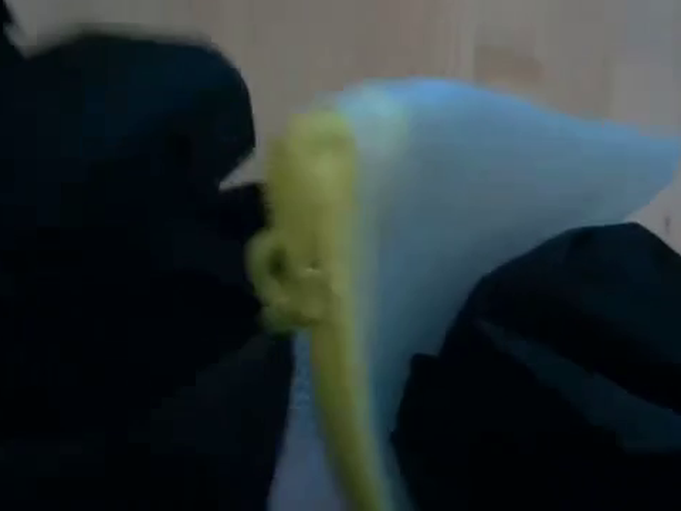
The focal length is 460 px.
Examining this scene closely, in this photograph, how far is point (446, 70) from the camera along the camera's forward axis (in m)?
0.257

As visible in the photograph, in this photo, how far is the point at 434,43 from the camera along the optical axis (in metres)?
0.256

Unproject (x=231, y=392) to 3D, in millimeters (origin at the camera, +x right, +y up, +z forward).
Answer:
(-16, -21, 69)

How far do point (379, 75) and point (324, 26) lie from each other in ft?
0.130

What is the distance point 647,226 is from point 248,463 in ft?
0.947

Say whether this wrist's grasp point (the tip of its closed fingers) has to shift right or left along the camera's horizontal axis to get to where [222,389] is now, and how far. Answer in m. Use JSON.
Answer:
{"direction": "left", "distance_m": 0.027}

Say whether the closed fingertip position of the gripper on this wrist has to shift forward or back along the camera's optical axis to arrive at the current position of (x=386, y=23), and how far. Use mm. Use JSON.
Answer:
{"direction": "forward", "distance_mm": 144}

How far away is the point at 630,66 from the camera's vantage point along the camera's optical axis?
274 millimetres

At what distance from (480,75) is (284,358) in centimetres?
23.0

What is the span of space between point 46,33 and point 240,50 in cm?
9.5

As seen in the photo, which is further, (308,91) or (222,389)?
(308,91)

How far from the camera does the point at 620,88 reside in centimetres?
27.3

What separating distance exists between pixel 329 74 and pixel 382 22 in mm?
42

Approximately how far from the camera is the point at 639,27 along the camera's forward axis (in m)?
0.276

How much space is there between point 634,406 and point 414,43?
0.235m

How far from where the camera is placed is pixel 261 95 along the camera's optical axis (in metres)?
0.242

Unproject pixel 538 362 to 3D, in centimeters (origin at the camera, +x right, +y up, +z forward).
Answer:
(3.4, -1.8, 7.9)

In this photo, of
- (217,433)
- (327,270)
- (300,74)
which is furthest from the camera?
(300,74)

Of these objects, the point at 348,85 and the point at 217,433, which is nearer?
the point at 217,433

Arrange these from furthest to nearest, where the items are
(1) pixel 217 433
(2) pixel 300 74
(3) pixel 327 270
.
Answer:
(2) pixel 300 74 > (3) pixel 327 270 > (1) pixel 217 433

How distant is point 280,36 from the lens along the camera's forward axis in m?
0.244

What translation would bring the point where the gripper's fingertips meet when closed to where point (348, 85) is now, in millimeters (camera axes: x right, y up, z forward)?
(-5, 111, 140)

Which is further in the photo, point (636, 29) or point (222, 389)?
point (636, 29)

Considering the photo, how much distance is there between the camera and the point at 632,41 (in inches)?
10.81

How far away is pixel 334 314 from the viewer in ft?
0.291

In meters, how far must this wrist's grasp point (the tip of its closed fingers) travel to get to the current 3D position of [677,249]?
0.257

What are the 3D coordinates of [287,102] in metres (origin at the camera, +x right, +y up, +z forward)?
(-0.028, 0.081, 0.244)
